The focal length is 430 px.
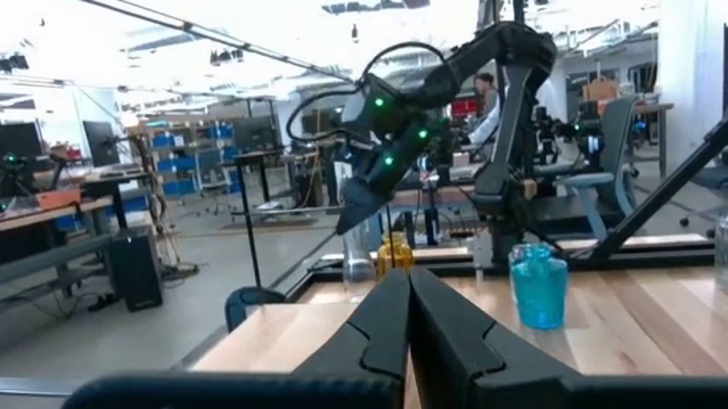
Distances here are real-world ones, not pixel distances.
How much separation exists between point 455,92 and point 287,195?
4930 mm

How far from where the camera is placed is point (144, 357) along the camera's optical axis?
2.456 m

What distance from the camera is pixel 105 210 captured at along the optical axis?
368.3 centimetres

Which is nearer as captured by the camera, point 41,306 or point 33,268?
point 33,268

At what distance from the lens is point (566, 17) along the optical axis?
180.27 inches

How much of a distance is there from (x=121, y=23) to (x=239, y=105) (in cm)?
150.2

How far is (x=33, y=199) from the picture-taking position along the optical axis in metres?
3.136

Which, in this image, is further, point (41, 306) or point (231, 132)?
point (231, 132)

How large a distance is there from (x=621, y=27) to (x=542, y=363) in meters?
5.581

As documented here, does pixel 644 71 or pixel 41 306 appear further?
pixel 644 71

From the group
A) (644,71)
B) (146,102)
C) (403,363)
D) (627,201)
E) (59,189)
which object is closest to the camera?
(403,363)

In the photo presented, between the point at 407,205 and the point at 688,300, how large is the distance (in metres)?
1.294

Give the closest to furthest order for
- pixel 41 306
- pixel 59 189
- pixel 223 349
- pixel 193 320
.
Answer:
1. pixel 223 349
2. pixel 193 320
3. pixel 59 189
4. pixel 41 306

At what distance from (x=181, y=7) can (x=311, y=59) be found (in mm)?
1490

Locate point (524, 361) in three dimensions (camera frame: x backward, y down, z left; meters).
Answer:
(-0.060, 0.022, -0.023)

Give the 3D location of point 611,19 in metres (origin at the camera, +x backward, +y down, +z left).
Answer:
(-4.508, -1.963, -2.628)

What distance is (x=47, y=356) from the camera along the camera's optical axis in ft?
8.663

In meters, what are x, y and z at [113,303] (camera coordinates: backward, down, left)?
(-3.450, 0.795, 2.006)

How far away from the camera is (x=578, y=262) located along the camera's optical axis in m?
0.709

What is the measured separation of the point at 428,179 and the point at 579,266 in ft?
3.756

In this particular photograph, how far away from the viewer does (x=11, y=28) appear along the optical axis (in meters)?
4.424

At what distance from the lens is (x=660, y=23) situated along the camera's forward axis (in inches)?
172.76

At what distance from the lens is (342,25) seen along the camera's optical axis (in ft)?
16.030
